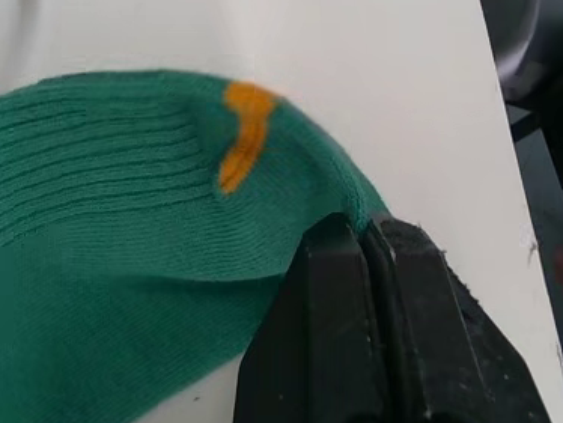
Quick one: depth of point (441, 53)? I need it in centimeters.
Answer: The depth is 15.8 cm.
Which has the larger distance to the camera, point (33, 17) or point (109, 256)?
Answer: Point (33, 17) sits farther back.
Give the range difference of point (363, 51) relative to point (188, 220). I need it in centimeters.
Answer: Point (363, 51) is 3.7 cm farther back.
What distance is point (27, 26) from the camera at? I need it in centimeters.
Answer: It's about 15.2 cm away.
